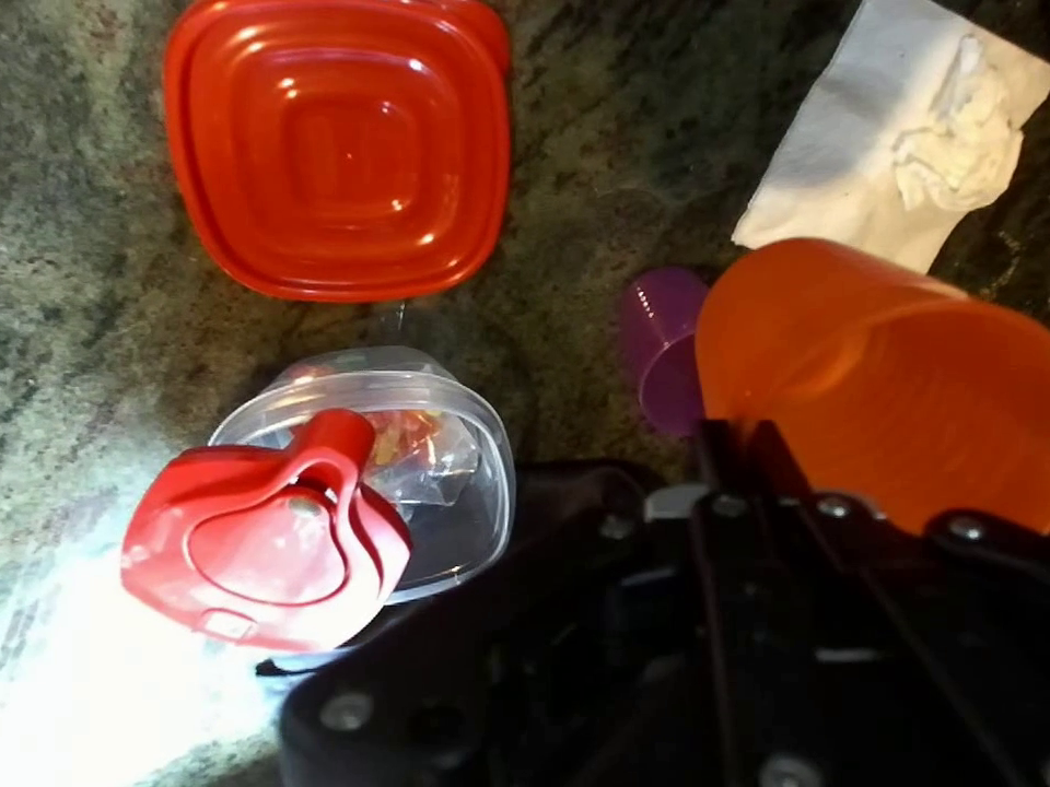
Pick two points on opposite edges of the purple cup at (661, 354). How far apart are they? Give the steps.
Real span ~ 10.1 cm
Endpoints: (659, 432), (665, 267)
Span in pixels = sqrt((665 - 659)**2 + (432 - 267)**2) = 165 px
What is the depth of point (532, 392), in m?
0.529
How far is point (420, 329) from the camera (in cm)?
47.9
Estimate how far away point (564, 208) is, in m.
0.451
